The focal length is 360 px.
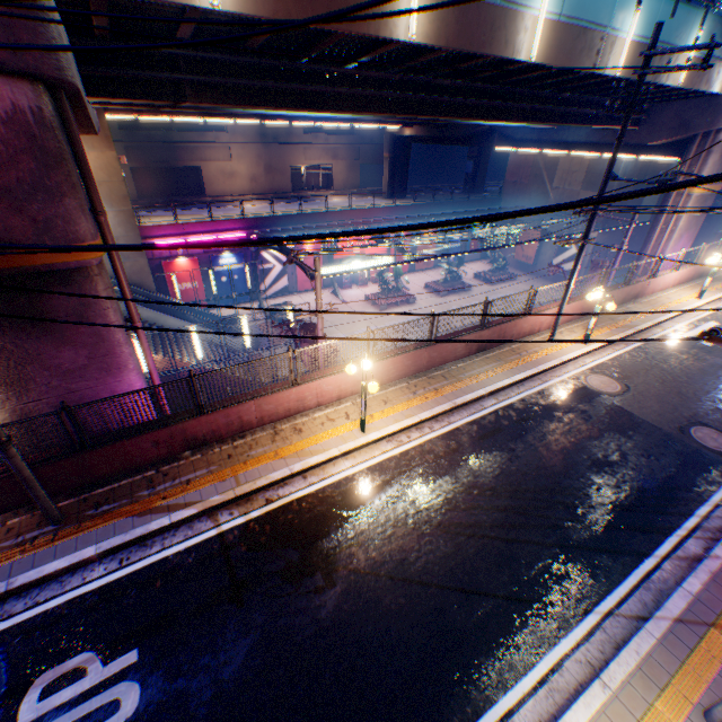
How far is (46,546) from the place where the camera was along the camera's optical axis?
24.0ft

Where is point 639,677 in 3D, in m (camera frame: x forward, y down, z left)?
(5.76, 5.05, -4.44)

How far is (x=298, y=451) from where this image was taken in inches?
379

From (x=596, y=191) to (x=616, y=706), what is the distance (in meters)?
39.5

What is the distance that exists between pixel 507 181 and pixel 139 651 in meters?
47.8

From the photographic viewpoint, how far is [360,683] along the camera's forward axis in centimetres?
579

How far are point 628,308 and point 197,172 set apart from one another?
47.9 meters

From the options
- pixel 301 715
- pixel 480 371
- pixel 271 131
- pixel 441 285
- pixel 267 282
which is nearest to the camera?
pixel 301 715

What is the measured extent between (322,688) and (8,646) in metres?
5.34

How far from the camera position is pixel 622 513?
8516 mm

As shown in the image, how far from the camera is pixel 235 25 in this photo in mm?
3432

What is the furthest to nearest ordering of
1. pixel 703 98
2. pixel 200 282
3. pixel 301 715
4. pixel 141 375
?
pixel 200 282 > pixel 703 98 > pixel 141 375 > pixel 301 715

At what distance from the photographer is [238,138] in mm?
43812

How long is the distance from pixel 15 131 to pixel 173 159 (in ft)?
142

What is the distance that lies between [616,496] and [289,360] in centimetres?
894

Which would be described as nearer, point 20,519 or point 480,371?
point 20,519

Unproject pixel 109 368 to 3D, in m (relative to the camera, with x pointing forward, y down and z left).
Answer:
(9.12, 0.19, 6.34)

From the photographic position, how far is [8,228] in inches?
273

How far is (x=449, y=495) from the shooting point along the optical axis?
348 inches

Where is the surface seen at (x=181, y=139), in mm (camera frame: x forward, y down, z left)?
(41062, -25215, 20467)

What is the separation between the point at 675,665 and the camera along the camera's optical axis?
5.91 metres

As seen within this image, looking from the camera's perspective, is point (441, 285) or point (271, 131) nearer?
point (441, 285)

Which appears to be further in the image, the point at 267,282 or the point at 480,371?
the point at 267,282
